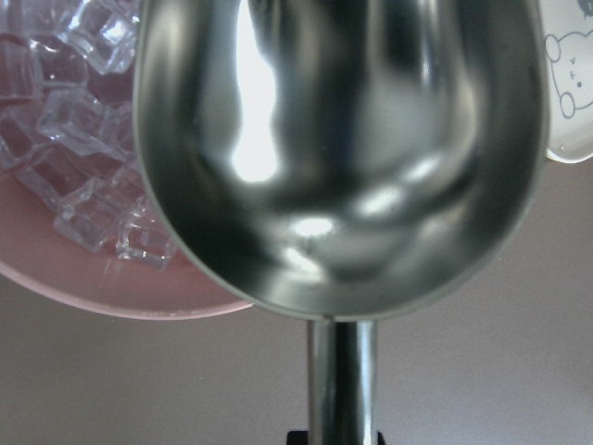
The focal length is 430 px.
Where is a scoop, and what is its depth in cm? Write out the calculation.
Location: (340, 153)
Edge pixels: (168, 222), (516, 222)
Size in pixels = 516 - 168 = 348 px
Real size ≈ 9.8 cm
Distance = focal length × real size / size in pixels = 430 × 9.8 / 348 = 12.1 cm
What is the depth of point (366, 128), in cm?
12.0
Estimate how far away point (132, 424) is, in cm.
26.1
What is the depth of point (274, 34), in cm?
11.7
